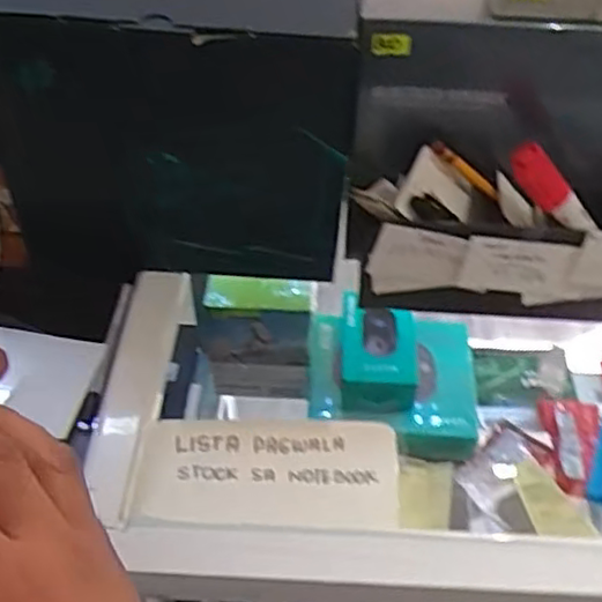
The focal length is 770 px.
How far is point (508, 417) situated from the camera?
812mm

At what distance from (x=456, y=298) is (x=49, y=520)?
1.178 ft

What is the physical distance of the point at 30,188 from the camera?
1.896 feet

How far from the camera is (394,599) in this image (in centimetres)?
43.7

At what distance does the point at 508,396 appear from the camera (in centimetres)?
83.3

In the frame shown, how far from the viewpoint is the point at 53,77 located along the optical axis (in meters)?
0.500

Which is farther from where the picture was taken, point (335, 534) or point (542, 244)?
point (542, 244)

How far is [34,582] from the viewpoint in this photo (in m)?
0.257

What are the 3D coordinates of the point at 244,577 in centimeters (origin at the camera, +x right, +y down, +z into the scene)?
(-3.2, 15.7, 43.4)

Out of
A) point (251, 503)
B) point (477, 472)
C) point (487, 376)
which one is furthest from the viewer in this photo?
point (487, 376)

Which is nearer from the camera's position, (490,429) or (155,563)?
(155,563)

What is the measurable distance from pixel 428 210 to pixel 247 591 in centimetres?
27.0

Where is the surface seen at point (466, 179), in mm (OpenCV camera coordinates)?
(116, -85, 537)

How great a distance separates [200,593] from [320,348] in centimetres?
41.8

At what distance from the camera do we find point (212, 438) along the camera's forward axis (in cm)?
51.5

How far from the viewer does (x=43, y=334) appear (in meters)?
0.557

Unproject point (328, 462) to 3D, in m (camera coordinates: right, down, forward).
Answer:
(0.018, 0.105, 0.498)

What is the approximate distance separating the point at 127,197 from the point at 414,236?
0.207 metres

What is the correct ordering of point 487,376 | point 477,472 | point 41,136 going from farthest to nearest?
point 487,376, point 477,472, point 41,136

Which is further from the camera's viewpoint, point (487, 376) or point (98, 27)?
point (487, 376)

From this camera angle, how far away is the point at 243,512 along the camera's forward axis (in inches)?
18.67

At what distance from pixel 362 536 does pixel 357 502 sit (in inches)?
1.08

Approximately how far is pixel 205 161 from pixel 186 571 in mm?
263
